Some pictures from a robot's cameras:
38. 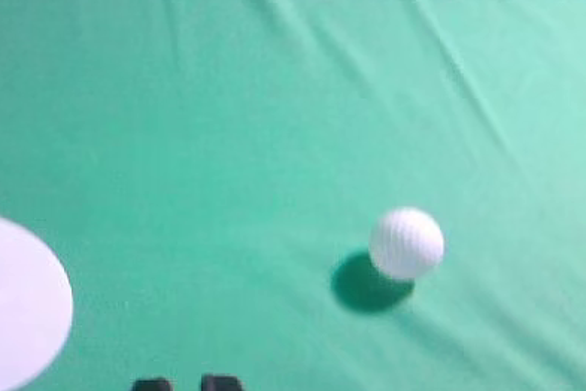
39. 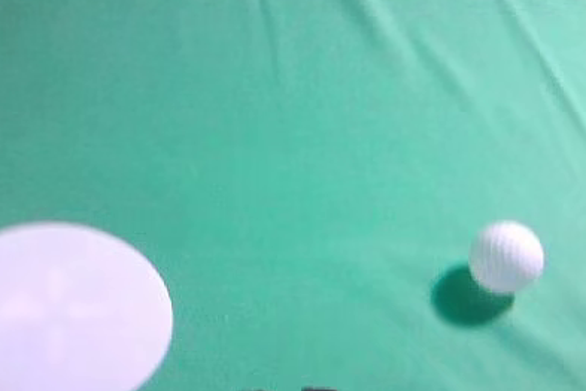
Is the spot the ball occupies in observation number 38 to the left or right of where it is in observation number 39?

left

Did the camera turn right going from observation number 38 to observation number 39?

no

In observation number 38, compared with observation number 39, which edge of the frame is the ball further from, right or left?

right

